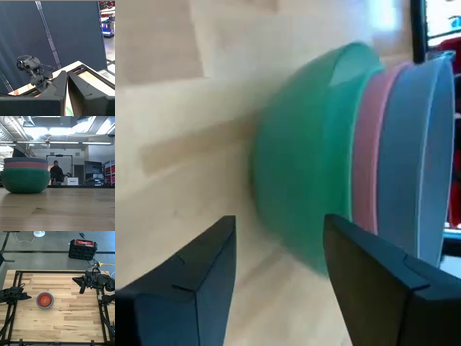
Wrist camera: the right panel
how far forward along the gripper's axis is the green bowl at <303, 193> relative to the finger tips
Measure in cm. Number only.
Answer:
6.3
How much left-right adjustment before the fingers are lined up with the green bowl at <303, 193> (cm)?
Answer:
right: 2.3
